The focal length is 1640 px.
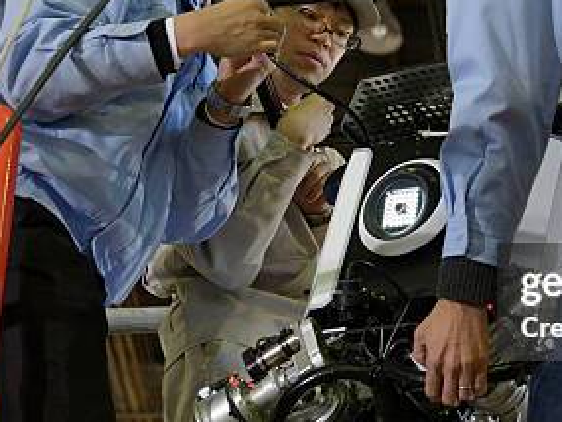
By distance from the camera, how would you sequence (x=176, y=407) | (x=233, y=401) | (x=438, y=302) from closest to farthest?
(x=438, y=302) < (x=233, y=401) < (x=176, y=407)

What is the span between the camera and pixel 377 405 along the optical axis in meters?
2.68

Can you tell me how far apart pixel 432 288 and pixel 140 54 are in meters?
0.68

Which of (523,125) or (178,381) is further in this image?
(178,381)

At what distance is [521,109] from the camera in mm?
2402

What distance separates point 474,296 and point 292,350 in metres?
0.55

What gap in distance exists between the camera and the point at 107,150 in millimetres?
3035

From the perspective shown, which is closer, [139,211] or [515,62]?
[515,62]

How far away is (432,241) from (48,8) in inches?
32.9

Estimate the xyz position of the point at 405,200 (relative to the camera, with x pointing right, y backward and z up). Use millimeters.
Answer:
(218, -2877, 19)

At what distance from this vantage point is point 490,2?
2.44m

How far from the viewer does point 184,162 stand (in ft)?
11.2

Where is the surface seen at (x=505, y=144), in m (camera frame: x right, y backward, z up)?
(0.33, -2.40, 0.10)

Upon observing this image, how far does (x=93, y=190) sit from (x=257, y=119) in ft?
4.57

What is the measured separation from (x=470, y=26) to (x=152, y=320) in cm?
180

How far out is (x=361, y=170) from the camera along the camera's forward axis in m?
3.03

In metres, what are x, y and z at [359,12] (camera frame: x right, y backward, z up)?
(0.19, -3.88, 0.47)

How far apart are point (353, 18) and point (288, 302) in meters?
0.74

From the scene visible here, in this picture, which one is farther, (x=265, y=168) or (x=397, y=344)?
(x=265, y=168)

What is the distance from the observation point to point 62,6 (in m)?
3.05

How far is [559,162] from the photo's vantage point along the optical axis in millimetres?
2809

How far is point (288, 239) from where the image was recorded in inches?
169

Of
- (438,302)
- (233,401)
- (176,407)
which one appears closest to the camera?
(438,302)
